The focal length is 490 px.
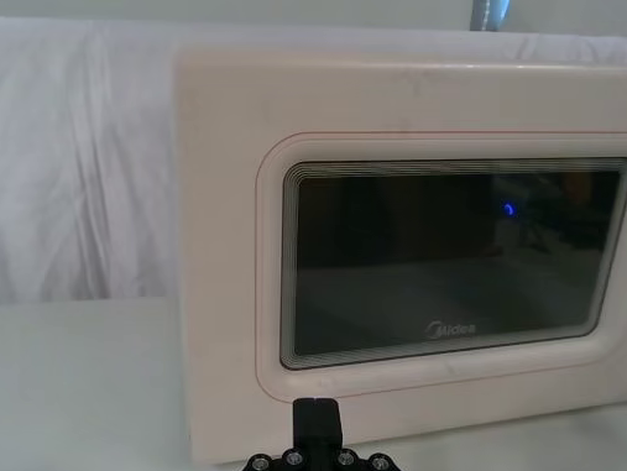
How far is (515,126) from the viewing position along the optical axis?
27.7cm

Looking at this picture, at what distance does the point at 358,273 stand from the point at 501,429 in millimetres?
174

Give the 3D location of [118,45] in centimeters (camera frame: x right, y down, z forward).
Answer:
(-22.1, -21.5, 54.0)

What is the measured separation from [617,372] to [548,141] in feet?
0.64

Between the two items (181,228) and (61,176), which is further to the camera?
(61,176)

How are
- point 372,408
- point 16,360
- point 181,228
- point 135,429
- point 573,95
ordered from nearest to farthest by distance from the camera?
point 181,228
point 573,95
point 372,408
point 135,429
point 16,360

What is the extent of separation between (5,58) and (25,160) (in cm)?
11.2

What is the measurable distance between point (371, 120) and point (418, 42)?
41.9 centimetres

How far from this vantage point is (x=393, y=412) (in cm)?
32.0

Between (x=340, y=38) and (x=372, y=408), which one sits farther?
(x=340, y=38)

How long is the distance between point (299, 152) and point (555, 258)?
0.635 ft

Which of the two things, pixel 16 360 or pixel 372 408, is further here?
pixel 16 360

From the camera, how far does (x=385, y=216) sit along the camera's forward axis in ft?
0.92

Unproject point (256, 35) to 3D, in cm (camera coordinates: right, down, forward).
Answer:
(-6.7, -23.5, 57.2)

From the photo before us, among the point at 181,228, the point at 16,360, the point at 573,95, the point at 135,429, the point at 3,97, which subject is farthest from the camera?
the point at 3,97

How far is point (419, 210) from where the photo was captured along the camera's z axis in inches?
11.19

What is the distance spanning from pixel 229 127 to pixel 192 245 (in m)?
0.06

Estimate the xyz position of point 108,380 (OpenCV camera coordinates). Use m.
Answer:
(-0.174, 0.123, 0.404)

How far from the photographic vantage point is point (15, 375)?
40.5cm

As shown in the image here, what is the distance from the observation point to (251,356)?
0.907ft

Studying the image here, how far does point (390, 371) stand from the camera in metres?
0.31

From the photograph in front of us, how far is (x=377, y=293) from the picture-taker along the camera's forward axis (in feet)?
0.97

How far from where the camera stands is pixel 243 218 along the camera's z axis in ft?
0.81
